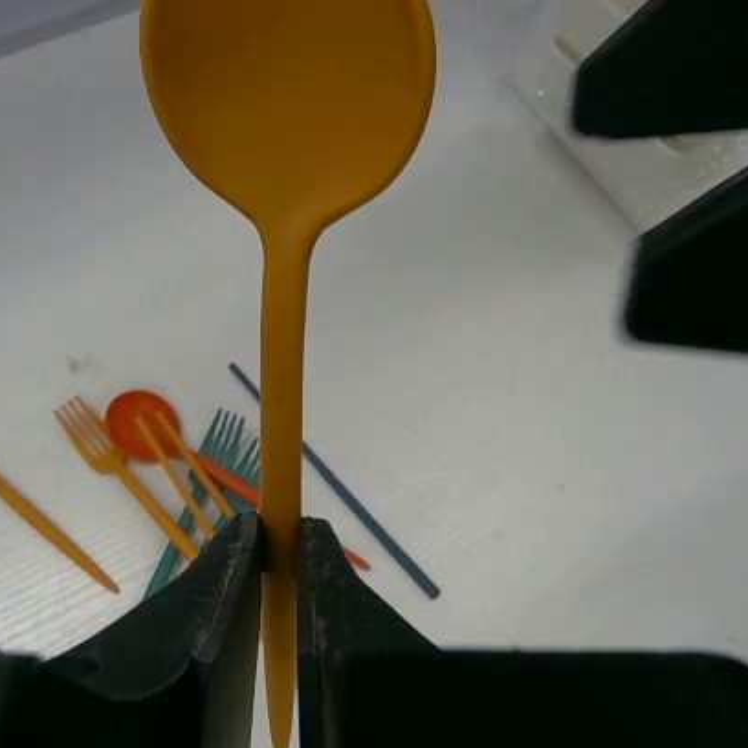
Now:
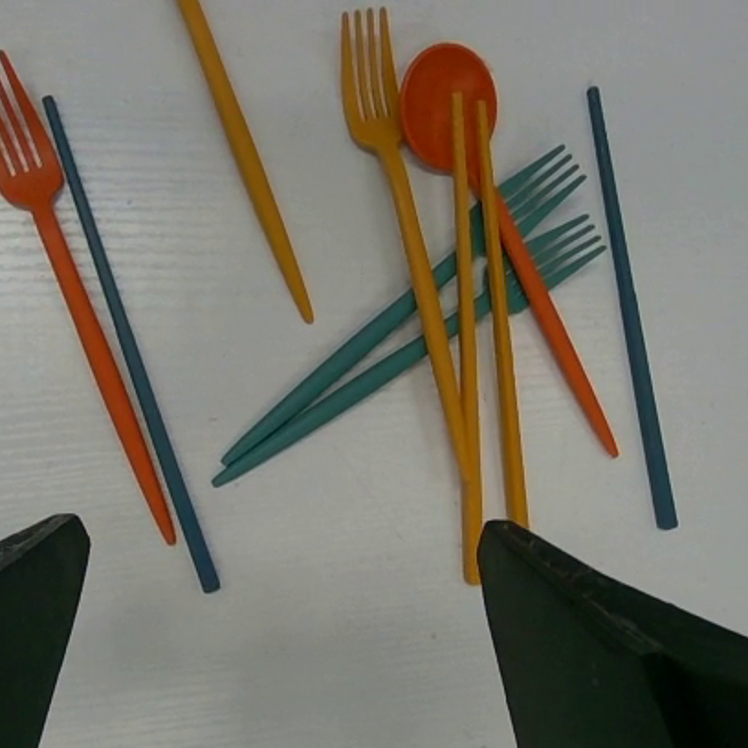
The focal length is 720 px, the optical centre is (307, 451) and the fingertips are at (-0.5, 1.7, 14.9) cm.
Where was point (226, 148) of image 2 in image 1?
[19, 519]
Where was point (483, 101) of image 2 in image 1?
[159, 411]
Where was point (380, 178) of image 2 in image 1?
[122, 484]
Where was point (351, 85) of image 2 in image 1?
[81, 442]
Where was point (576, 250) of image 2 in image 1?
[259, 456]
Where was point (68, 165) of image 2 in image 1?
out of view
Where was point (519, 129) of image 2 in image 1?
[196, 411]
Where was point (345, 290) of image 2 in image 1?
[132, 561]
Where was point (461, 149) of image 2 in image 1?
[154, 445]
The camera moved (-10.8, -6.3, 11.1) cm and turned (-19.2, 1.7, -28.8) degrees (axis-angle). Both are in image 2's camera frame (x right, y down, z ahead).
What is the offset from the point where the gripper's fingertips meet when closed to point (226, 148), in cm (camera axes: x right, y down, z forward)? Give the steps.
Match in image 1: (19, 519)
Lens distortion: small
With the camera's turn undone = (19, 519) rotated by (19.2, -1.7, 28.8) degrees = (42, 117)
Parallax in x = 42 - 226 = -184 px
Pixels from centre = 42 - 307 = -265 px
Depth = (focal length × move right - pixels from centre × move ahead) / parallax = (720 × (-10.8) - (-265) × 11.1) / (-184) = (-7776 - (-2941.5)) / (-184) = -4834.5 / (-184) = 26.3 cm
Right of the camera = (x - centre x) × depth / focal length = (226 - 307) × 26.3 / 720 = -3.0 cm
Down from the camera = (y - centre y) × depth / focal length = (148 - 451) × 26.3 / 720 = -11.1 cm
Offset = (right, down, depth) - fingertips = (-3.0, -11.1, 26.3) - (-0.5, 1.7, 14.9) = (-2.5, -12.8, 11.4) cm
Is that point where the fingertips would close? no
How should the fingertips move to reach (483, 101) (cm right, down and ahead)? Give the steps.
Match in image 1: (159, 411)
Lens distortion: small
With the camera's turn undone = (159, 411) rotated by (19.2, -1.7, 28.8) degrees = (228, 82)
Parallax in x = 228 - 483 = -255 px
Pixels from centre = 228 - 307 = -79 px
Depth = (focal length × move right - pixels from centre × move ahead) / parallax = (720 × (-10.8) - (-79) × 11.1) / (-255) = (-7776 - (-876.9)) / (-255) = -6899.1 / (-255) = 27.1 cm
Right of the camera = (x - centre x) × depth / focal length = (483 - 307) × 27.1 / 720 = 6.6 cm
Down from the camera = (y - centre y) × depth / focal length = (101 - 451) × 27.1 / 720 = -13.2 cm
Offset = (right, down, depth) - fingertips = (6.6, -13.2, 27.1) - (-0.5, 1.7, 14.9) = (7.1, -14.9, 12.2) cm
Is that point where the fingertips would close? no
